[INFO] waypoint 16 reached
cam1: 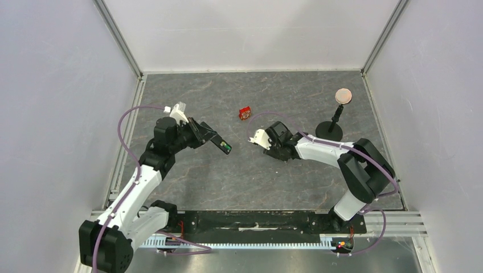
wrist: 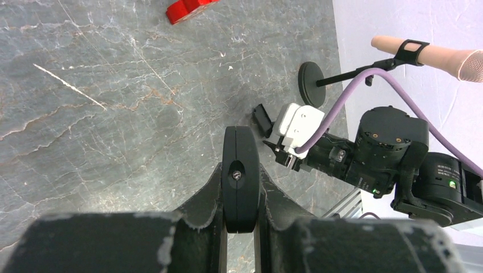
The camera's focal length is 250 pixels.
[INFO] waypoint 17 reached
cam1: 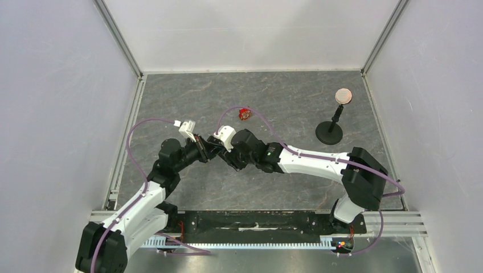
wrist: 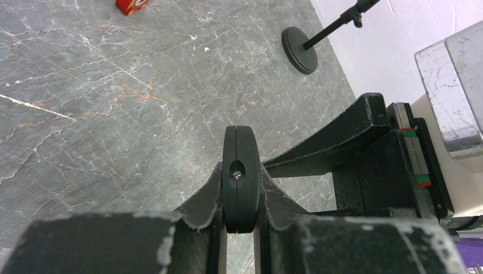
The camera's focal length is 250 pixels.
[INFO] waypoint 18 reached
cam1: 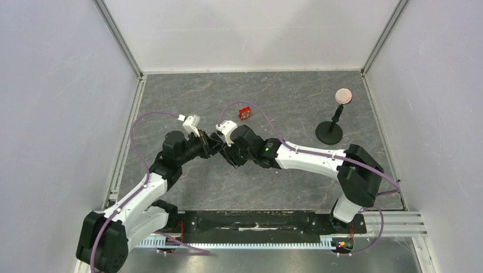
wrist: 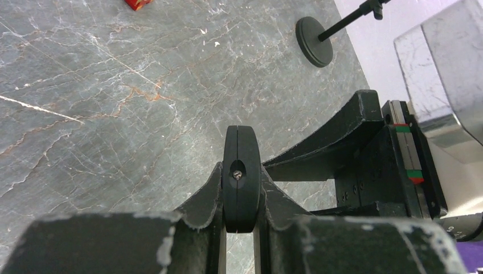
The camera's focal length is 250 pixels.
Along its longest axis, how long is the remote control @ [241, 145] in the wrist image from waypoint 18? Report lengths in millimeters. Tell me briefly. Somewhere around 39 mm.
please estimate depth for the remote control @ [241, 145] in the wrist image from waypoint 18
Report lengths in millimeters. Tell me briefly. Looks like 87 mm.
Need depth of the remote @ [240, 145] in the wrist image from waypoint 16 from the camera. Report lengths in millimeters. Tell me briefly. Depth: 92 mm.
